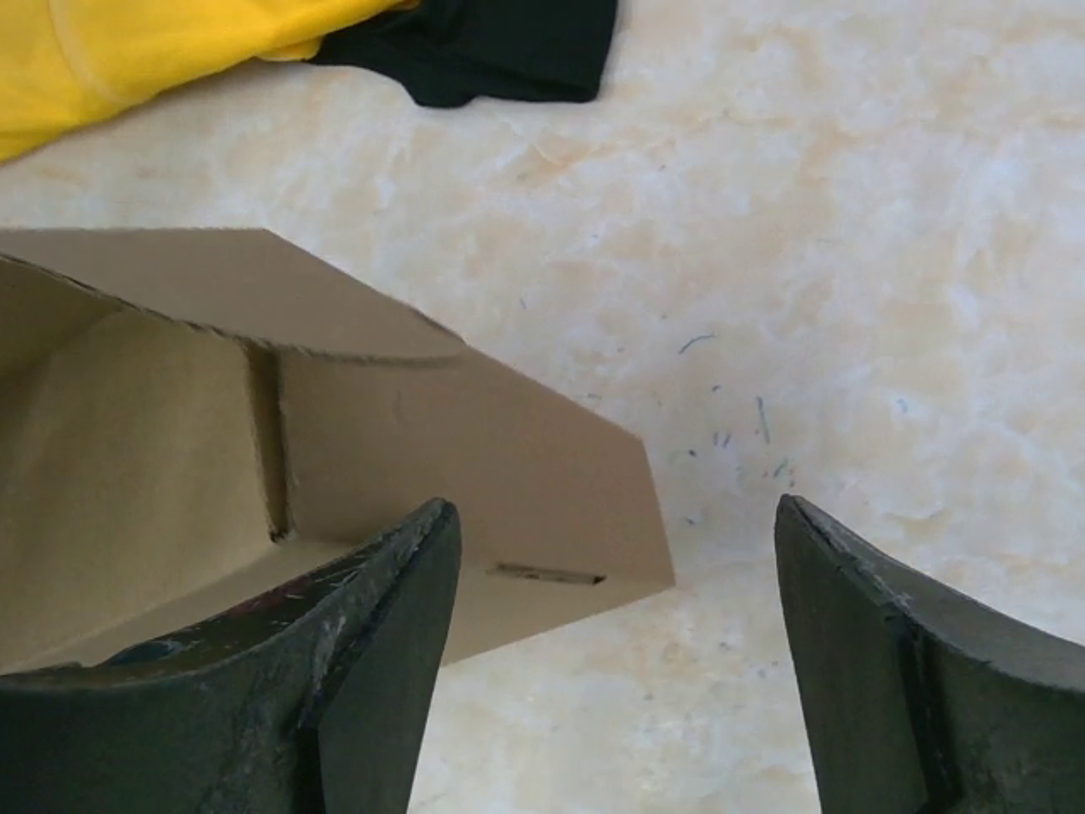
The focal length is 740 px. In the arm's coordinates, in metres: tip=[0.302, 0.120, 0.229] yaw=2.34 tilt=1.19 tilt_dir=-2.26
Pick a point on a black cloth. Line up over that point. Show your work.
Black cloth: pixel (463, 50)
Spot straight below the gripper: (749, 589)
Error right in the image ≈ -0.160 m
Error up in the image ≈ 0.333 m
Image right, in the arm's axes = (cos(yaw), sin(yaw)) = (cos(2.34), sin(2.34)) = (-0.696, 0.718)
Image up, in the arm's axes = (-sin(yaw), cos(yaw)) = (-0.718, -0.696)
Move = error right × image right + error up × image up = -0.160 × (-0.696, 0.718) + 0.333 × (-0.718, -0.696) = (-0.128, -0.347) m
Goal = tip + move = (0.302, 0.120) + (-0.128, -0.347) = (0.174, -0.227) m
Distance to move = √((-0.128)² + (-0.347)²) = 0.370 m
Already lined up (within 0.02 m)? 0.370 ≥ 0.02, so no
